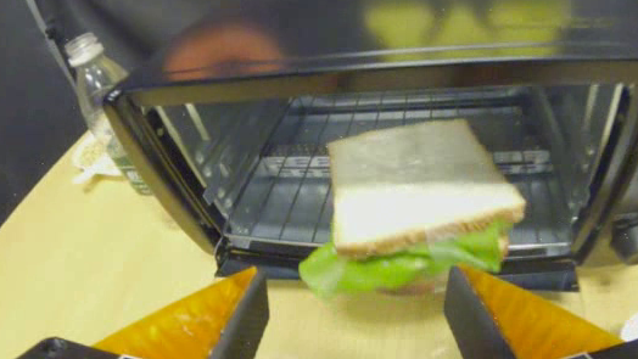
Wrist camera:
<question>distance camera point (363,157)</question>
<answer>271 mm</answer>
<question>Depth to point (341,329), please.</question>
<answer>270 mm</answer>
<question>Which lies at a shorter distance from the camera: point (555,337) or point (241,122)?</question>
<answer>point (555,337)</answer>
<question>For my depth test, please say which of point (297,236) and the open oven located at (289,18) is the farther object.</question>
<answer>point (297,236)</answer>
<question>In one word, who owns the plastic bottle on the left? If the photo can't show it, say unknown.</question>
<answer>Unknown</answer>
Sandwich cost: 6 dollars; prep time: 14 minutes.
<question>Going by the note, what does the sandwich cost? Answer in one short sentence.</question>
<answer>The sandwich costs 6 dollars.</answer>
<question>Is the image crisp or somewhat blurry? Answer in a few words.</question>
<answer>Somewhat blurry</answer>
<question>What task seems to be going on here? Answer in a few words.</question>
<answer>Handling a sandwich by a toaster oven</answer>
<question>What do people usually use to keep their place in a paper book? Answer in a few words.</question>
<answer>A bookmark</answer>
